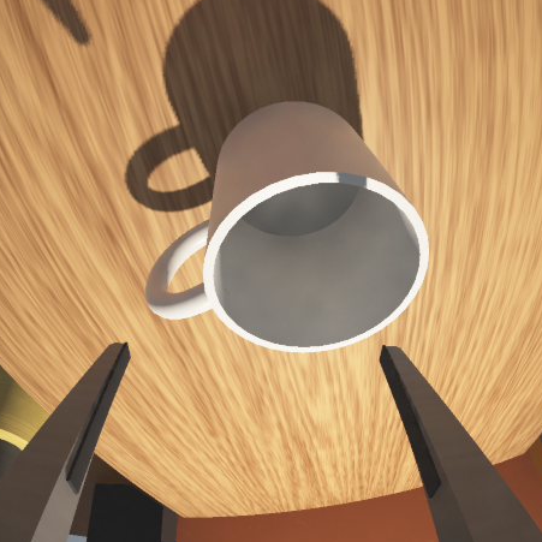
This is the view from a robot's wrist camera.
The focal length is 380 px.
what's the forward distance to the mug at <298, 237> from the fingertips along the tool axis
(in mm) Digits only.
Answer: 104
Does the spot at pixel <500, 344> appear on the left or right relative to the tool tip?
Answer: right
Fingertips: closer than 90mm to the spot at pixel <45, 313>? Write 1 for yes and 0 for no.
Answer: 0
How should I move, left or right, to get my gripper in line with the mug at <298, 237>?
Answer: right
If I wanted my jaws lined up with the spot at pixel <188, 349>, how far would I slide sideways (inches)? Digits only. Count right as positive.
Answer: -1.8
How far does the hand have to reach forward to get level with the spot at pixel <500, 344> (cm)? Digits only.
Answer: 14.0
